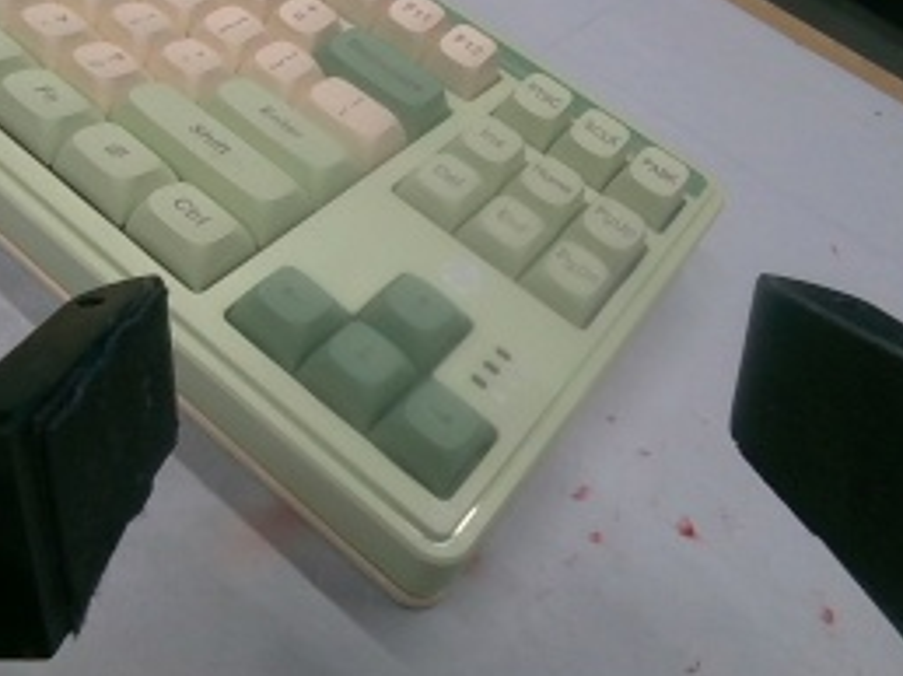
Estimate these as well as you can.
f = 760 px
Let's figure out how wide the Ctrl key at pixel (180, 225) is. roughly 0.023m
